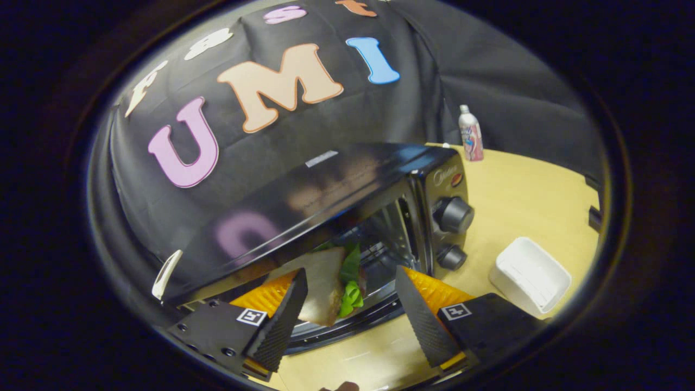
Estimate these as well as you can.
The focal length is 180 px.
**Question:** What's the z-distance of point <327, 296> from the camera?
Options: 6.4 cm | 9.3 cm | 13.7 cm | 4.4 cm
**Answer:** 13.7 cm

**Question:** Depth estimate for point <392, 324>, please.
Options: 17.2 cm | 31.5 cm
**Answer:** 17.2 cm

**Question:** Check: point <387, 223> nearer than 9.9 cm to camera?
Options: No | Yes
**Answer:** No

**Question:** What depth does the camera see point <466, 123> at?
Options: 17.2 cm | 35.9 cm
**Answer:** 35.9 cm

